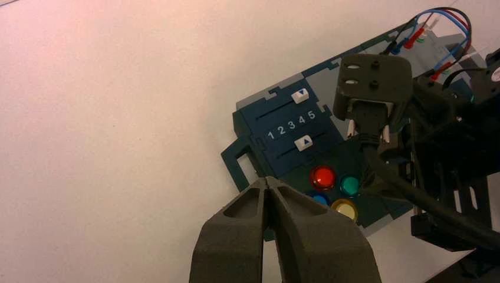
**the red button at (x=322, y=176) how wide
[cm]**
3.1 cm wide.

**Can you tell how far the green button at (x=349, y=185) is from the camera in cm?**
I'd estimate 31.3 cm.

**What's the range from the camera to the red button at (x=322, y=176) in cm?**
The depth is 31.3 cm.

